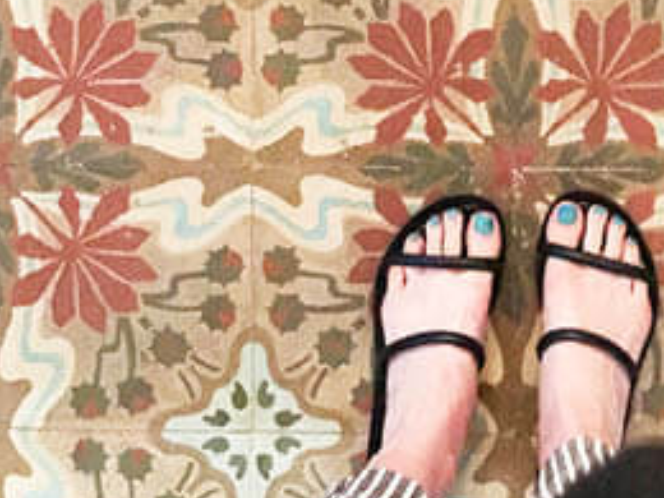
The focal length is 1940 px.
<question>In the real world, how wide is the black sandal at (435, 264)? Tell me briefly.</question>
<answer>The width across the black sandal at (435, 264) works out to 0.10 m.</answer>
